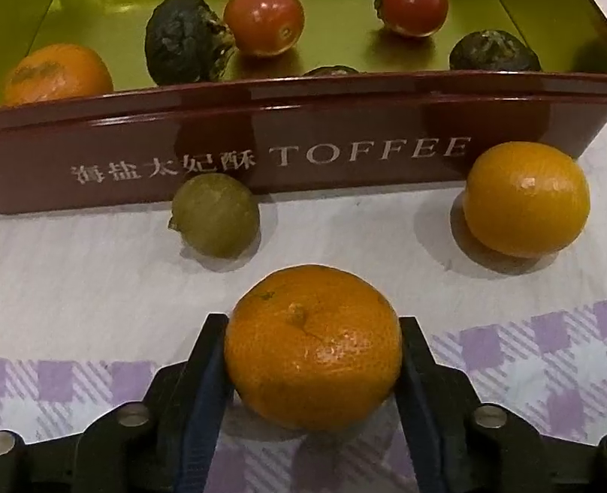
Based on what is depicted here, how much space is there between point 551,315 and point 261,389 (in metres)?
0.10

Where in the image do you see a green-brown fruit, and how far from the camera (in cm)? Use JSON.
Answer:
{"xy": [216, 217], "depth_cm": 12.2}

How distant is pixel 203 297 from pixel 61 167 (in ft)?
0.19

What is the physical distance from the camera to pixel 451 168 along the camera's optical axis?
143mm

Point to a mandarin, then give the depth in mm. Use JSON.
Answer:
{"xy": [314, 347], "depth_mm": 94}

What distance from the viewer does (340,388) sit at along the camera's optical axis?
9.3 centimetres

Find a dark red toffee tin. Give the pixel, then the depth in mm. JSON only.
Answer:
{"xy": [278, 148], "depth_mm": 125}

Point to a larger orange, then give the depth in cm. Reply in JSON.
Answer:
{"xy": [524, 199], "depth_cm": 11.6}

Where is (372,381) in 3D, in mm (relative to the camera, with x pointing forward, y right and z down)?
(96, 15, 29)

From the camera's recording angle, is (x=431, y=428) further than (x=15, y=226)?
No

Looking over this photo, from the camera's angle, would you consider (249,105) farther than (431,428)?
Yes

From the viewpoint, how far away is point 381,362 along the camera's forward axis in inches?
3.81

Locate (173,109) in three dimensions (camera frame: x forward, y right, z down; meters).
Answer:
(0.107, -0.032, -0.034)

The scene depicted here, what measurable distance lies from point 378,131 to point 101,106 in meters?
0.07

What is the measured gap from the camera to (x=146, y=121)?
109 millimetres

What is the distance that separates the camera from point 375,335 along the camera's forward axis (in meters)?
0.10

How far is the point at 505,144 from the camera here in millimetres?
124

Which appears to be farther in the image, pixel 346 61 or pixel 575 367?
pixel 346 61

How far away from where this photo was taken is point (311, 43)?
178mm

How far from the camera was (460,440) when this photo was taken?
2.92 inches

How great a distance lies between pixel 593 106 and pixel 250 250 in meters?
0.12
